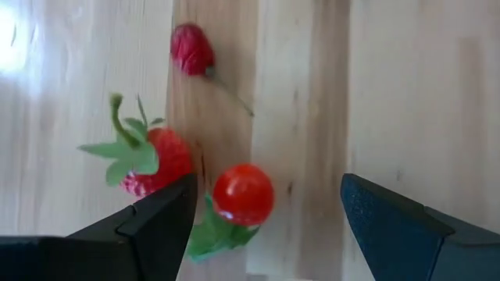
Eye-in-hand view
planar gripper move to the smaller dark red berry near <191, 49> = Left: 3.7 cm, then up: 5.6 cm.
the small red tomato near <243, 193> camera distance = 10.1 cm.
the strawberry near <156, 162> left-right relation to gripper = Left.
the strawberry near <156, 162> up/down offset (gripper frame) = Up: 1.3 cm.
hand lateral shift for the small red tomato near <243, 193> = Left: 1.3 cm.
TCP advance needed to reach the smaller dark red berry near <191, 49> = 2.2 cm.
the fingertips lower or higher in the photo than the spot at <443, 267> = Higher.
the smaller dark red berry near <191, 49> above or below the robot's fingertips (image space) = Above.
